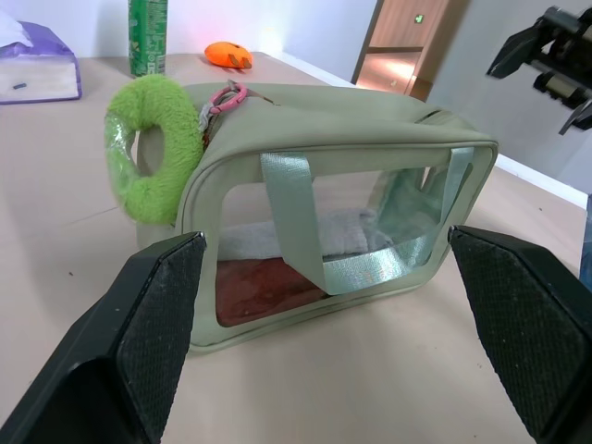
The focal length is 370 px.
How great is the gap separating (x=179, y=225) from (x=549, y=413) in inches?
5.87

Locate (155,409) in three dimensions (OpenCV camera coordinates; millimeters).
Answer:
(-27, 35, 68)

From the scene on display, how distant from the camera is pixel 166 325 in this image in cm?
7.4

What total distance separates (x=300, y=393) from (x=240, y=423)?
41 mm

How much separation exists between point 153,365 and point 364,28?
1.332 metres

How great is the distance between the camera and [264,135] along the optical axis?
0.172m

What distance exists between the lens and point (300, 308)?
0.269 m

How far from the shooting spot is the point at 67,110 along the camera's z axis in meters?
0.429

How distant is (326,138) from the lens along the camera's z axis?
0.183m

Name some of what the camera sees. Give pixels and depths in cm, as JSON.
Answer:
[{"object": "pink clasp", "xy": [228, 95], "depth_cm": 19.0}]

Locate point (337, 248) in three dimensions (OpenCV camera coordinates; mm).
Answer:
(31, 18, 279)

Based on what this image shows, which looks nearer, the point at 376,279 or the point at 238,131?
the point at 238,131

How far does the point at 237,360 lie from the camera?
23.4 cm

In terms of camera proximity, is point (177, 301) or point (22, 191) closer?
point (177, 301)

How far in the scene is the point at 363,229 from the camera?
0.296 meters

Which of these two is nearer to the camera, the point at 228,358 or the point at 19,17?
the point at 228,358

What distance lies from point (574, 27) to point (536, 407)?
0.284m

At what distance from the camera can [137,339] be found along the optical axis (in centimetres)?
6.3
